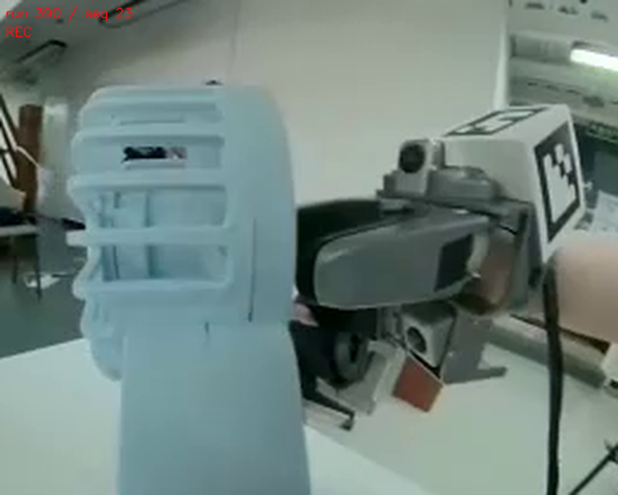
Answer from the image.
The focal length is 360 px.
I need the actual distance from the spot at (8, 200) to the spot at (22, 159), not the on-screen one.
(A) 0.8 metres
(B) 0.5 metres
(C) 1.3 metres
(A) 0.8 metres

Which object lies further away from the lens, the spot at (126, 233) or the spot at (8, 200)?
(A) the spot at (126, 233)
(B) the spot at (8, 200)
(B) the spot at (8, 200)

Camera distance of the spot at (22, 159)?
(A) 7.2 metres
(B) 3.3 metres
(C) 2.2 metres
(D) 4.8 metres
(C) 2.2 metres

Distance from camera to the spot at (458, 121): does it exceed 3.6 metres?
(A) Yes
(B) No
(B) No

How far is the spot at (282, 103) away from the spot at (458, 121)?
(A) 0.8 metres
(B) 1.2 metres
(B) 1.2 metres

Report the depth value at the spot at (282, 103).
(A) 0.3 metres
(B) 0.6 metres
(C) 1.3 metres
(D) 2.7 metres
(D) 2.7 metres

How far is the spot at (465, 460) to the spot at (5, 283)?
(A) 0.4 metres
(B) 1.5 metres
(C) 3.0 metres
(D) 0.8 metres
(C) 3.0 metres

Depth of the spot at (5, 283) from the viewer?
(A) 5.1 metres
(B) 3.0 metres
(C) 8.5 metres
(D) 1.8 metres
(D) 1.8 metres

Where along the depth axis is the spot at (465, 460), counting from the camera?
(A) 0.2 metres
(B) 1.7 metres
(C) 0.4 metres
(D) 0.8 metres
(B) 1.7 metres

